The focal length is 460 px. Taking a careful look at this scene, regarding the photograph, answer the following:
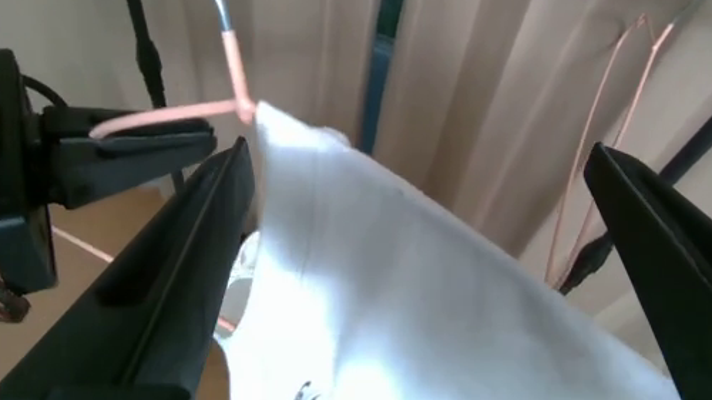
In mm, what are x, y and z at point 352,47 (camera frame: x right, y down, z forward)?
(-5, -264, 785)

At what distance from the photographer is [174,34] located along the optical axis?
902mm

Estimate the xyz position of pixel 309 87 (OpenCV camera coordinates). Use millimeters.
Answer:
(-90, -224, 908)

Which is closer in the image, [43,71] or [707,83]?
[707,83]

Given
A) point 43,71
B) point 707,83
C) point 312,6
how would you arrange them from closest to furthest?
point 707,83, point 312,6, point 43,71

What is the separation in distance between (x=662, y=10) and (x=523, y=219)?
481mm

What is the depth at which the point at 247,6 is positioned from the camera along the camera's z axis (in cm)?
78.3

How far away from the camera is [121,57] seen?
40.78 inches

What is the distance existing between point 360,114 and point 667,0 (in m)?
0.539

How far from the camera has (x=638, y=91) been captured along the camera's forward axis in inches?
23.68

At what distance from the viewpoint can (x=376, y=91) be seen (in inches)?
33.38

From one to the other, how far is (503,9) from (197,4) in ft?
1.783

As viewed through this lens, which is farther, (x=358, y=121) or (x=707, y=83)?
(x=358, y=121)

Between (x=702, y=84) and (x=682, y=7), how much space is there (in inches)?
4.52

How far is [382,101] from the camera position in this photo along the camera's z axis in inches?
33.31

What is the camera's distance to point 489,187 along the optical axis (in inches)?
36.32

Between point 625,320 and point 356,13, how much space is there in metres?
0.859

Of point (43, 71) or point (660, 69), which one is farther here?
point (43, 71)

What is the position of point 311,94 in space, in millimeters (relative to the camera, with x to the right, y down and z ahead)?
(-88, -211, 918)

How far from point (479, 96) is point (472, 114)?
4.5cm

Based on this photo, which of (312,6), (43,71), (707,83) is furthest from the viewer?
(43,71)

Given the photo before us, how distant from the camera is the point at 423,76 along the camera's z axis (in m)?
0.798

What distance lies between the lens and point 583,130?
0.706 meters
